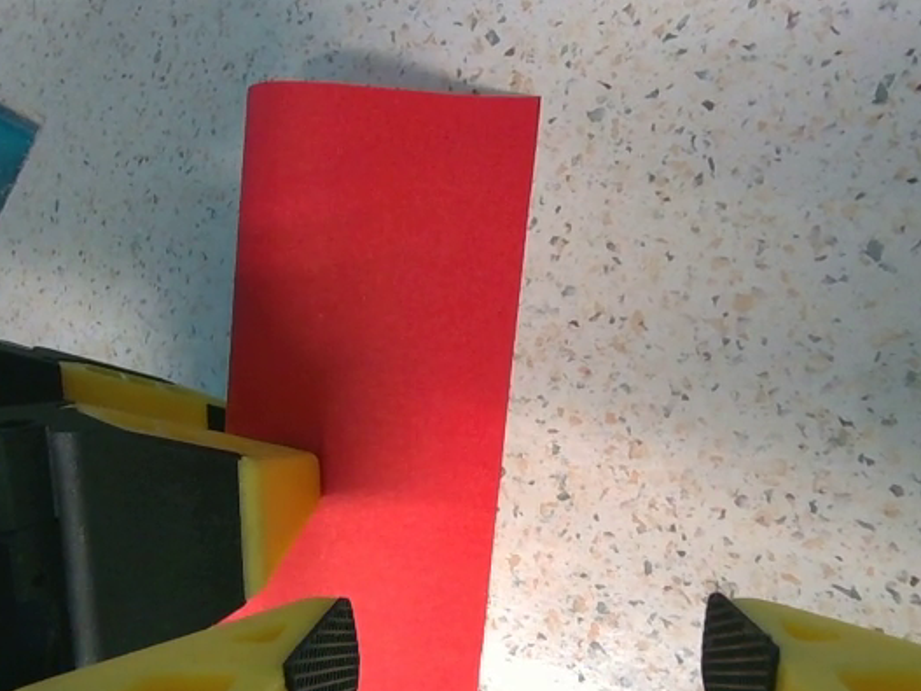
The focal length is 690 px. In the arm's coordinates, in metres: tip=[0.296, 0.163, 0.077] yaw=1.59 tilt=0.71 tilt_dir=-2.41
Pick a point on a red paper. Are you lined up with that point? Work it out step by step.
Red paper: pixel (385, 200)
Going straight down, the gripper lands at: (683, 546)
Offset right in the picture ≈ -0.077 m
Offset up in the picture ≈ 0.090 m
Picture right, in the arm's axes = (cos(yaw), sin(yaw)) = (cos(1.59), sin(1.59)) = (-0.019, 1.000)
Picture up, in the arm's axes = (-sin(yaw), cos(yaw)) = (-1.000, -0.019)
Move = offset right × picture right + offset up × picture up = -0.077 × (-0.019, 1.000) + 0.090 × (-1.000, -0.019) = (-0.089, -0.079) m
Goal = tip + move = (0.296, 0.163) + (-0.089, -0.079) = (0.207, 0.084) m
Length of the move = √((-0.089)² + (-0.079)²) = 0.119 m
Lined up (within 0.02 m)? 0.119 ≥ 0.02, so no
